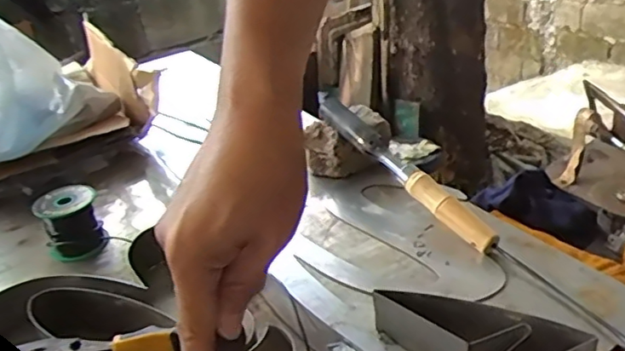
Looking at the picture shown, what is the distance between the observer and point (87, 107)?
2.998ft

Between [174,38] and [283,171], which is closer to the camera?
[283,171]

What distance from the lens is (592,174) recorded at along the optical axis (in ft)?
3.34

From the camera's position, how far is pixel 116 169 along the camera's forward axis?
0.90 m

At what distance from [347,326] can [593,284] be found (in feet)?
0.79

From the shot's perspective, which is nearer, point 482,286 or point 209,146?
point 209,146

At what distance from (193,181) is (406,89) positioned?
1508 millimetres

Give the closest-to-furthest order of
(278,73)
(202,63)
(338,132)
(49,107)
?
1. (278,73)
2. (338,132)
3. (49,107)
4. (202,63)

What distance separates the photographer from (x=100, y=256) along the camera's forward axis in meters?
0.70

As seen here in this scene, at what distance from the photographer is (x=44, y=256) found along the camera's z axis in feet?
2.36

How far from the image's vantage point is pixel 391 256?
2.086ft

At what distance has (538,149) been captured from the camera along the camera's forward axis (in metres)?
2.07

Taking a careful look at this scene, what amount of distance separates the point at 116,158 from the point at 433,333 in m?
0.62

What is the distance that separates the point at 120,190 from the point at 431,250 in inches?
18.51

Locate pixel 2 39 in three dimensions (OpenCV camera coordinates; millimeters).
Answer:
(-432, -190, 807)

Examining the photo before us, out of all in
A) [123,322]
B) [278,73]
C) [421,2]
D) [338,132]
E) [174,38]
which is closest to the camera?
[278,73]

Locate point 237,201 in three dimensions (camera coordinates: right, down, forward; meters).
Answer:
(-0.038, 0.013, 0.296)

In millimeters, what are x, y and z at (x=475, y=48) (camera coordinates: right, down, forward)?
(502, -392, 1779)

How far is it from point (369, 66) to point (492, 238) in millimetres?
1194

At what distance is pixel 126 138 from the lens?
92.3 cm

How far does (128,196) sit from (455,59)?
1234 millimetres

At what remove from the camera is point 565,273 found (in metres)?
0.58
